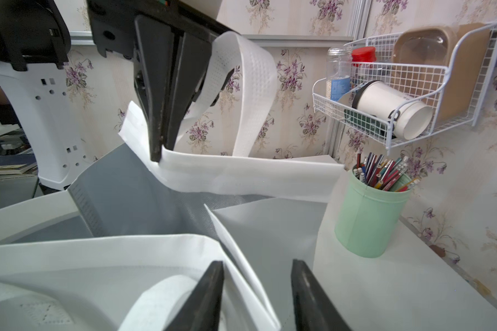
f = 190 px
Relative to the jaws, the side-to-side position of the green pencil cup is 20.9 cm to the right.
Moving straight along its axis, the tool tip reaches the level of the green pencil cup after 20.8 cm.
